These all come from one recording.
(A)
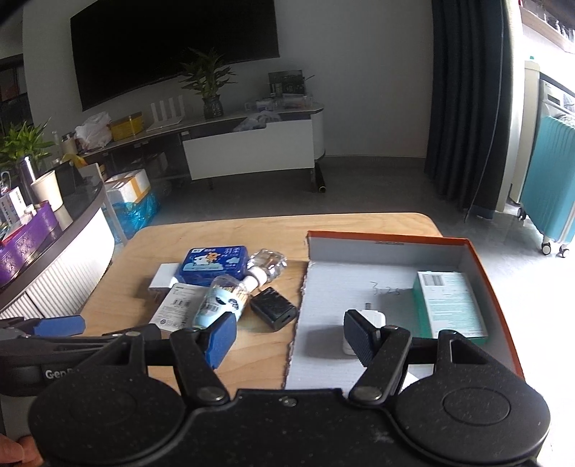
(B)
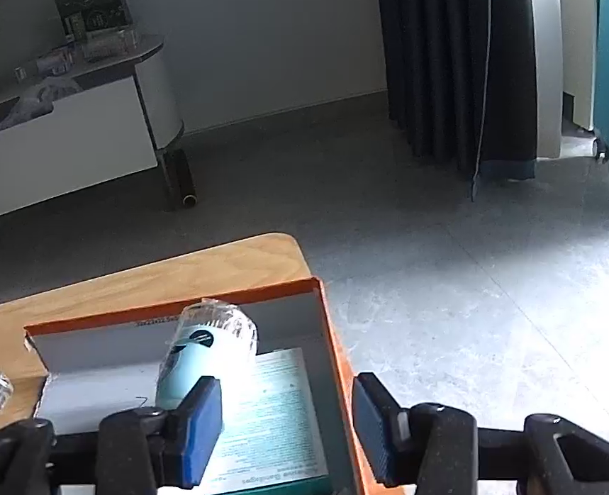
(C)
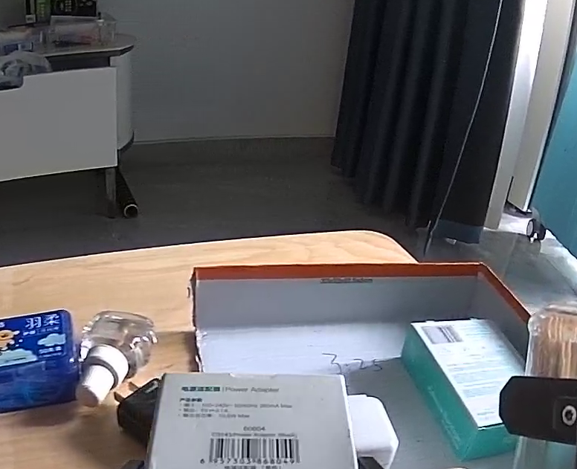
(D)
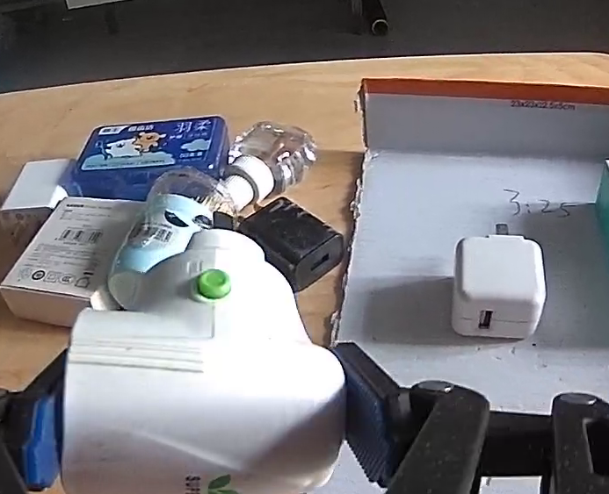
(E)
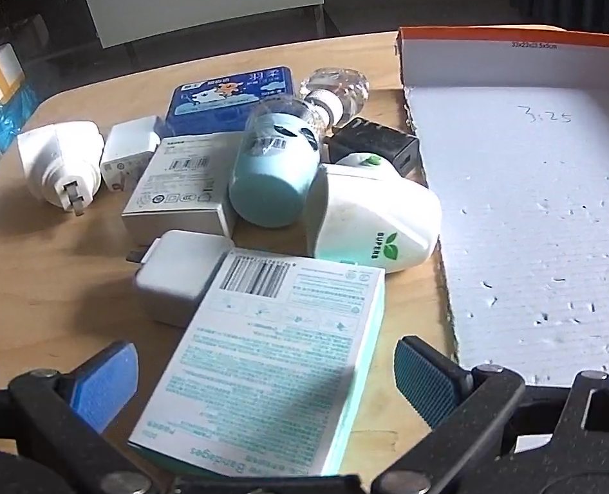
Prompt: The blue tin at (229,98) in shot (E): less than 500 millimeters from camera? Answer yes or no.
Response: yes

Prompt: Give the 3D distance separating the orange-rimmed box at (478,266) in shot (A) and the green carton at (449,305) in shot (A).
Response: 79 millimeters

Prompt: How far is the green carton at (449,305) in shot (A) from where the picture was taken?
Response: 249 millimeters

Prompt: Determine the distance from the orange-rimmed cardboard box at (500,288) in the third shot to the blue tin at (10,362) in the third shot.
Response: 343 millimeters

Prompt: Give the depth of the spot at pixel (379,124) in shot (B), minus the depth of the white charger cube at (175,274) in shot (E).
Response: 1453 millimeters

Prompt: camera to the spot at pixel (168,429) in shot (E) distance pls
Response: 155 millimeters

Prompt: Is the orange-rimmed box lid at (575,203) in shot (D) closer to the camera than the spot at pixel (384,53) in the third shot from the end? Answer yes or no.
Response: yes

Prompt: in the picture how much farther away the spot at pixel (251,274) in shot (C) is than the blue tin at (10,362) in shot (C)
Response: 89 millimeters

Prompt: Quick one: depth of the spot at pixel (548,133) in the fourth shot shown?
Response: 373 millimeters

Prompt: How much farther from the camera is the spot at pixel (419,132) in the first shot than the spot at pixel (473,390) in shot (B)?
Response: 610 millimeters

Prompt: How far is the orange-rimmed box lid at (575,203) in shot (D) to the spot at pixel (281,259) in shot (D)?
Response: 171 millimeters

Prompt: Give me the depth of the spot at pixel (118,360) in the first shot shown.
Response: 71 millimeters

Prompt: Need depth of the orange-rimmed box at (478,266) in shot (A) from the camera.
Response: 275 millimeters

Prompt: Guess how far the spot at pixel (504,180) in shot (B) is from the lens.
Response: 1292 millimeters

